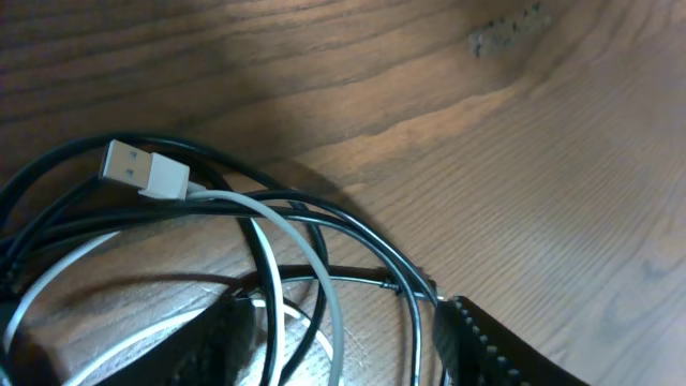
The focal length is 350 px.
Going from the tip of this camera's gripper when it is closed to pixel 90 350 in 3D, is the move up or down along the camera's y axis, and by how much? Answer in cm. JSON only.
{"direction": "down", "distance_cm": 1.9}

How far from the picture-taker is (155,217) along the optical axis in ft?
0.383

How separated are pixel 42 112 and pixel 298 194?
3.45 inches

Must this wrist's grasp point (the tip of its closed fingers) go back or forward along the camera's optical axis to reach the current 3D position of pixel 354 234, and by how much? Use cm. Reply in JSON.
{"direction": "forward", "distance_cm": 6.0}

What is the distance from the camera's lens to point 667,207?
327 millimetres

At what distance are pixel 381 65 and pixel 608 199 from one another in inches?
9.05

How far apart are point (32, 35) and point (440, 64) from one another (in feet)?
0.556

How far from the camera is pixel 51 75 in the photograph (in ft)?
0.360

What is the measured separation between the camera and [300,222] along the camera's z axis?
152 mm

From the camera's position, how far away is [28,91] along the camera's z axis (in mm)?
107

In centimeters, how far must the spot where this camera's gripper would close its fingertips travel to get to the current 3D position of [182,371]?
4.6

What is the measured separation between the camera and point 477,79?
201 mm

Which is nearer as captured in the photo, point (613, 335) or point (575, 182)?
point (575, 182)

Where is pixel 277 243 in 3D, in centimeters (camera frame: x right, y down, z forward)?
(-2.9, 2.1, 14.7)

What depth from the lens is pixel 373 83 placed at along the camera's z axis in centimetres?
16.7

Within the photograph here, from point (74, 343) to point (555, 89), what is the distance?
0.956ft

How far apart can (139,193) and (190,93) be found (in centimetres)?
4.1

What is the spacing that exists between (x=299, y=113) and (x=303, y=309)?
0.280 ft

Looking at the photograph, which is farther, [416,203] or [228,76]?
[416,203]

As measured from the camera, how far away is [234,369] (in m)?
0.067

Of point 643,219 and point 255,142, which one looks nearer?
point 255,142

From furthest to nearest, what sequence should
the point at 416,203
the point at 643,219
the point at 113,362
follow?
the point at 643,219 → the point at 416,203 → the point at 113,362

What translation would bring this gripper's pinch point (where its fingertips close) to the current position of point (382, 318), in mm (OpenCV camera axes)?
(19, 29, 78)

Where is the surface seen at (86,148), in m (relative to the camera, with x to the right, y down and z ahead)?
(-0.085, -0.015, 0.113)

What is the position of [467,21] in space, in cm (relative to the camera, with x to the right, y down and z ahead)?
(6.9, -9.7, 19.6)

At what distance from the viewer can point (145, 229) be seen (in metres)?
0.123

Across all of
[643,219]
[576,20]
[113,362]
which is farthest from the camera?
[643,219]
